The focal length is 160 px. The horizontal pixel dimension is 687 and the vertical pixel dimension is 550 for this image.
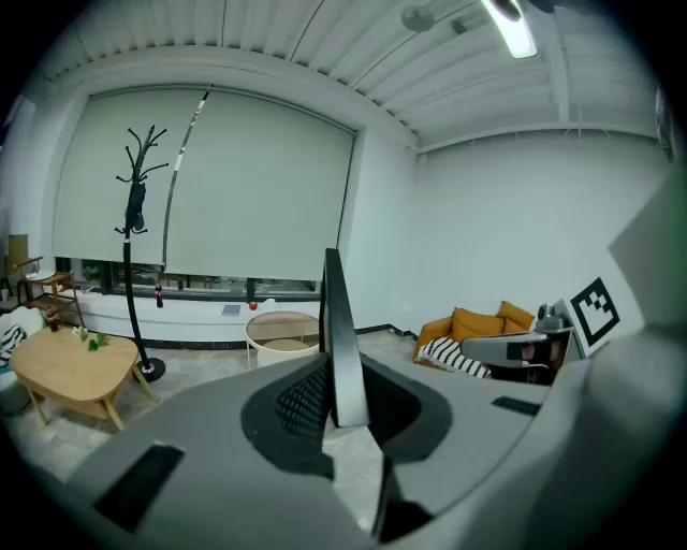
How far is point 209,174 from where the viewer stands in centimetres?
106.4

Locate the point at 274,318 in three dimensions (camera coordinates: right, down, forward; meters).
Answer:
(-0.592, 0.372, 1.324)

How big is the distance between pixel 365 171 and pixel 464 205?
48.45 inches

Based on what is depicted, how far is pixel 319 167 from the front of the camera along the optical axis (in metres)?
1.547

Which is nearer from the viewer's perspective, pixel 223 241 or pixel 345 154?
pixel 223 241

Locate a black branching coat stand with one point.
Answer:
(133, 226)

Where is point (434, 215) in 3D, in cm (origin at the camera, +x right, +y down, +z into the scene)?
(120.2, -79.2, 189.6)

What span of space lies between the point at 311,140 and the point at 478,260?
2.229 meters

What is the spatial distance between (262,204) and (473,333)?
2.357m

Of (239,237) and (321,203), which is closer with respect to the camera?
(239,237)

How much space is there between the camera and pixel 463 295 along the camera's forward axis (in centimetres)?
160.0

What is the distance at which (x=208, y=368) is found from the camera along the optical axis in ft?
3.275

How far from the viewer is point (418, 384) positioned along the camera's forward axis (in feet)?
0.201

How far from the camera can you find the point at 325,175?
1.602m

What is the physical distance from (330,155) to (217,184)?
3.932ft

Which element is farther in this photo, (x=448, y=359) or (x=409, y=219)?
(x=409, y=219)

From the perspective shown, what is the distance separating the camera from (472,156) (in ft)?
4.563

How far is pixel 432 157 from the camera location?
1.846 metres
